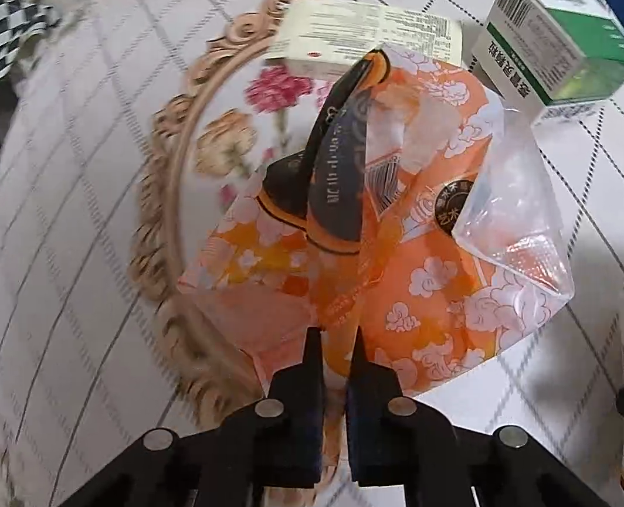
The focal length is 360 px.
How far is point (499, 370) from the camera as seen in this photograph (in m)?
0.190

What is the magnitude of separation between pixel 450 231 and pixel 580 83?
7.17 inches

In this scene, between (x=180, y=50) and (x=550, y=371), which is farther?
(x=180, y=50)

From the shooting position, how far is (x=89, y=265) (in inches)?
9.42

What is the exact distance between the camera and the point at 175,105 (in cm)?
26.2

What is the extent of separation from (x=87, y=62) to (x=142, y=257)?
255mm

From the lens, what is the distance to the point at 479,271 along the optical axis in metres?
0.100

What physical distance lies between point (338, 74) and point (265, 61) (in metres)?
0.062

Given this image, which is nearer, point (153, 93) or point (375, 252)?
point (375, 252)

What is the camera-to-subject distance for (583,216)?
0.662 feet

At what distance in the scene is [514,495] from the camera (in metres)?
0.048

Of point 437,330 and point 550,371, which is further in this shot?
point 550,371

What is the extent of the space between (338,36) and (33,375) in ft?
1.256

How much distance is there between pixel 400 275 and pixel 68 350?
26.0 centimetres

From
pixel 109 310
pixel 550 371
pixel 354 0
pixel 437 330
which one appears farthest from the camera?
pixel 354 0

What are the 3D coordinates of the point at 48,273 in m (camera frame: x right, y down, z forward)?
(-0.222, 0.018, 0.244)

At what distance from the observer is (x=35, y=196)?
26.4 cm

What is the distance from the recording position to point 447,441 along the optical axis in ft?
0.212

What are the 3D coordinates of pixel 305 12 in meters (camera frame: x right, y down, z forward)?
(-0.008, -0.211, 0.265)

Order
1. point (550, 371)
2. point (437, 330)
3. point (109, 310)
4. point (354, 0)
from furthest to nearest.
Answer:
point (354, 0), point (109, 310), point (550, 371), point (437, 330)

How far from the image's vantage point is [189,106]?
259 millimetres

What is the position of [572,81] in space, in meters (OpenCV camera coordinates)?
(0.165, -0.109, 0.166)
